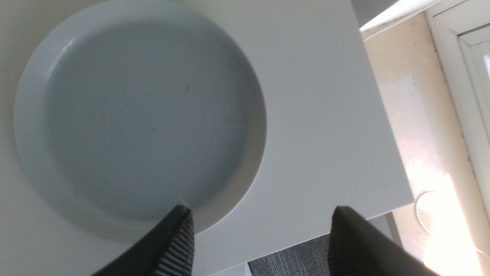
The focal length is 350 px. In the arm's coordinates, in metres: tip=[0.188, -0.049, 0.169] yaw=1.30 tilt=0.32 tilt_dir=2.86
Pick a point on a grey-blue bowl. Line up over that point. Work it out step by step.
Grey-blue bowl: at (142, 115)
Going straight down, the gripper lands at: (253, 173)
Error right in the image ~ -0.088 m
Error up in the image ~ 0.043 m
Image right, in the arm's axes = (cos(yaw), sin(yaw)) = (cos(1.30), sin(1.30)) = (0.267, 0.964)
Image up, in the arm's axes = (-sin(yaw), cos(yaw)) = (-0.964, 0.267)
Move = error right * image right + error up * image up = -0.088 * (0.267, 0.964) + 0.043 * (-0.964, 0.267) = (-0.065, -0.073) m
Target = tip + move = (0.188, -0.049) + (-0.065, -0.073) = (0.123, -0.122) m
Distance to move = sqrt((-0.065)**2 + (-0.073)**2) = 0.098 m
Lined up to begin with (within 0.02 m)? 0.098 >= 0.02, so no
